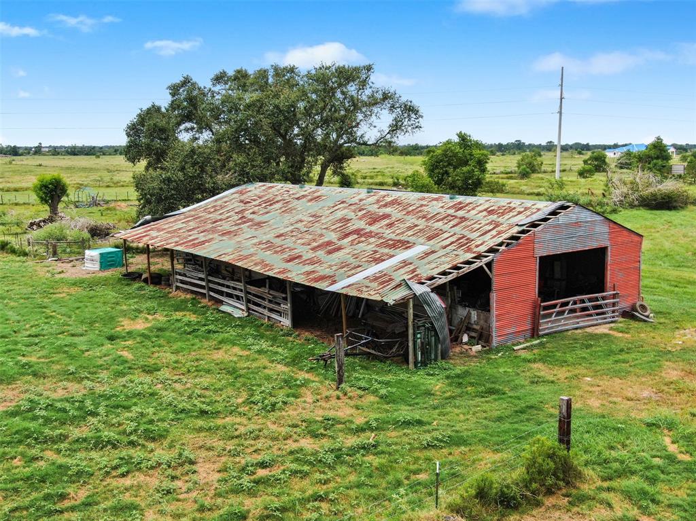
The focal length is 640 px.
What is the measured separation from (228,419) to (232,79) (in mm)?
42018

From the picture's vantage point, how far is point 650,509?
11.2 metres

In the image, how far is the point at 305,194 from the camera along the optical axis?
32.5 m

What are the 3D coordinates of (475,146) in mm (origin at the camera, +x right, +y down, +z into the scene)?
(11337, -10158, 57312)

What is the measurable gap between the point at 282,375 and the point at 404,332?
15.3ft

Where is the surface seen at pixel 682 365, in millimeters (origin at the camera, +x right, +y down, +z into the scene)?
(9633, 3038, 18578)

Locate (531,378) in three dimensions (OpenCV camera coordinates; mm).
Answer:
(5012, 3224, 17562)

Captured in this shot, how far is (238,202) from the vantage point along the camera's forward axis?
3438cm

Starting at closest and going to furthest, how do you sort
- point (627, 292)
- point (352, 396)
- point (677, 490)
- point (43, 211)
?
point (677, 490)
point (352, 396)
point (627, 292)
point (43, 211)

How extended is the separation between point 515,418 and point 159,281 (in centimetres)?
2176

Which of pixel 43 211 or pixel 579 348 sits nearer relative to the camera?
pixel 579 348

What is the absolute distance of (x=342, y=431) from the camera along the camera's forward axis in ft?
48.1

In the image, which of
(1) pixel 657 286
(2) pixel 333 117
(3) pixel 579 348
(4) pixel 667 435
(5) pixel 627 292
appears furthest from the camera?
(2) pixel 333 117

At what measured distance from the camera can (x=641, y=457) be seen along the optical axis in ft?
42.3

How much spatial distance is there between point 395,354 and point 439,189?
37429mm

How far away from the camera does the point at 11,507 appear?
11789mm

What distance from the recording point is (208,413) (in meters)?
15.9

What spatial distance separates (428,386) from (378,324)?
4791mm

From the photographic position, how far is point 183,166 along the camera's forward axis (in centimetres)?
3903

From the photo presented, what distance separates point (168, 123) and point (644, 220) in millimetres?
35324

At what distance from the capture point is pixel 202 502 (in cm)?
1185

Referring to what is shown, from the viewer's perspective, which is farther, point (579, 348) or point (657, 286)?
point (657, 286)

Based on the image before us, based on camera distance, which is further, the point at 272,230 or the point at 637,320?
the point at 272,230
